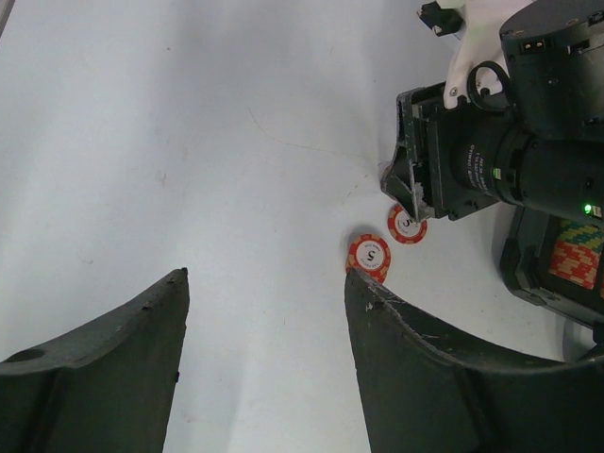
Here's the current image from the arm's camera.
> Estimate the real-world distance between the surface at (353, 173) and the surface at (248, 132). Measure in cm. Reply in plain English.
Taking depth into account, the surface at (353, 173) and the surface at (248, 132) are 10.8 centimetres apart.
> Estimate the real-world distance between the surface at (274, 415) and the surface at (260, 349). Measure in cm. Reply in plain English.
Taking depth into account, the surface at (274, 415) and the surface at (260, 349) are 5.6 centimetres apart.
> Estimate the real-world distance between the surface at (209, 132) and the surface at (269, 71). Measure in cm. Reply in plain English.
Taking depth into account, the surface at (209, 132) and the surface at (269, 71) are 8.7 centimetres apart.
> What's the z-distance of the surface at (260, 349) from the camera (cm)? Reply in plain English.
In this image, the depth of the surface at (260, 349) is roughly 34.9 centimetres.
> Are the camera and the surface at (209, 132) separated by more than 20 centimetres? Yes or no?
Yes.
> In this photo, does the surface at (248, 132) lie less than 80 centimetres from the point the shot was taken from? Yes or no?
Yes.
